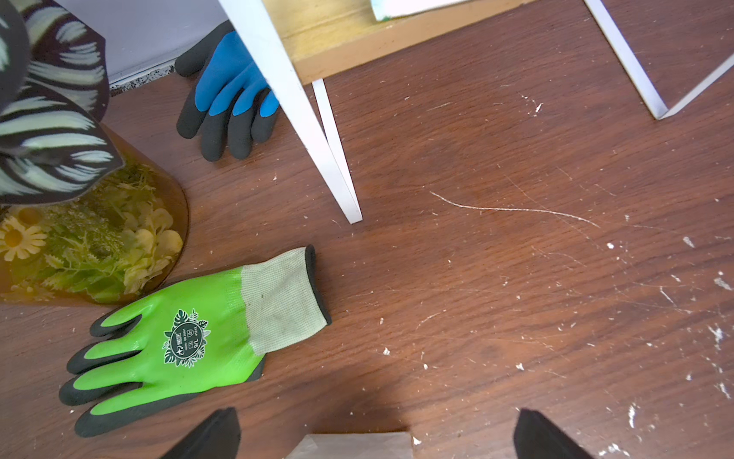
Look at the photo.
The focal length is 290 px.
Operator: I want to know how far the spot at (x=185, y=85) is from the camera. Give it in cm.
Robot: Approx. 34.3 cm
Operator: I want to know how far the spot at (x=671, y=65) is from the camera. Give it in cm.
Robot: Approx. 27.1 cm
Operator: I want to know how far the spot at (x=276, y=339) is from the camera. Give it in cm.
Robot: Approx. 22.7 cm
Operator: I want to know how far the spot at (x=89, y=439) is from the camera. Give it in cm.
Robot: Approx. 24.7 cm
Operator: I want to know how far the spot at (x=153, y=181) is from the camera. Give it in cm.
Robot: Approx. 26.0 cm
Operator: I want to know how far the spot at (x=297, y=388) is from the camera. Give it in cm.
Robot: Approx. 23.6 cm
